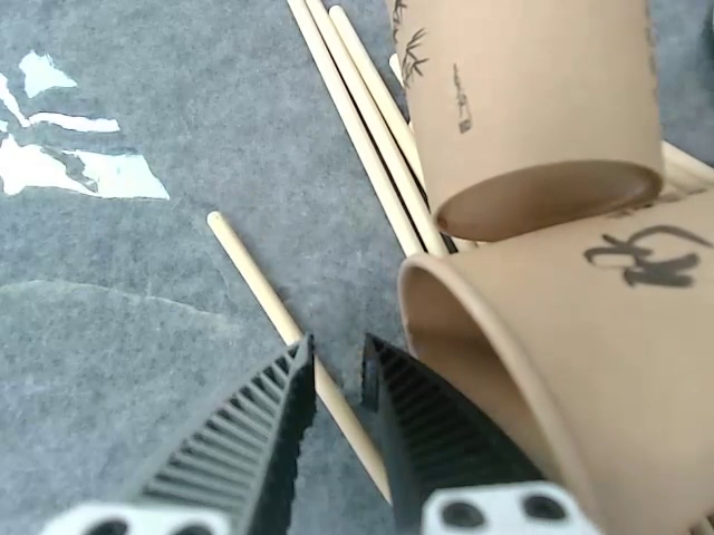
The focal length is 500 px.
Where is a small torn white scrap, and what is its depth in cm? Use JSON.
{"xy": [70, 123], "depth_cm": 17.4}
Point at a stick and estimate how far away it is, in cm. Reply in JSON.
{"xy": [249, 270], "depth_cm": 15.5}
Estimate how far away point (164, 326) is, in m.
0.153
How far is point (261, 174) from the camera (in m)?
0.166
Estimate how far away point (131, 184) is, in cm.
16.6
